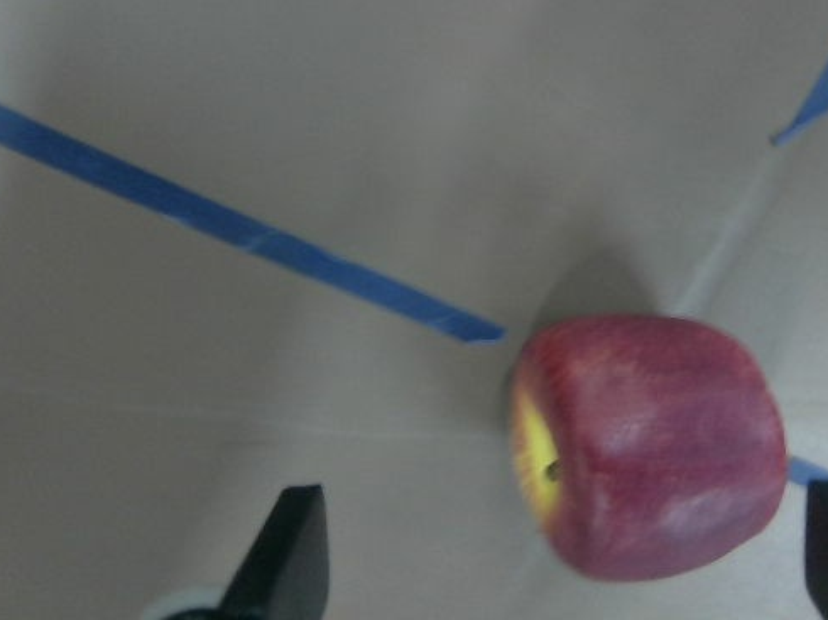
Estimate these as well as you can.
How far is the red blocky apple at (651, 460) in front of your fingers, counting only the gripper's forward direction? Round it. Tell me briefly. 4cm more.
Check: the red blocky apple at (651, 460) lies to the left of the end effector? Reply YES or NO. NO
